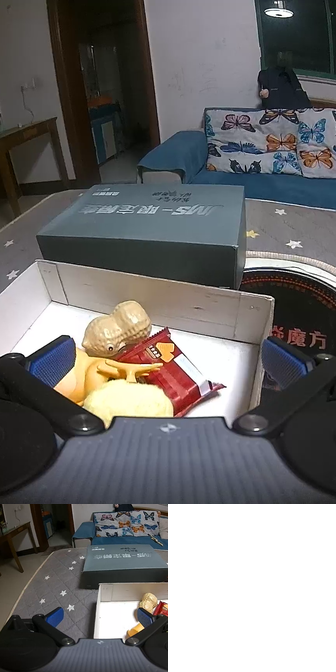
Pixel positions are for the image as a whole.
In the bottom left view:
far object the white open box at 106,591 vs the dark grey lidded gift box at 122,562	the dark grey lidded gift box
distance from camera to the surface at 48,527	281 cm
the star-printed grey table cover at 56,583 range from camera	41 cm
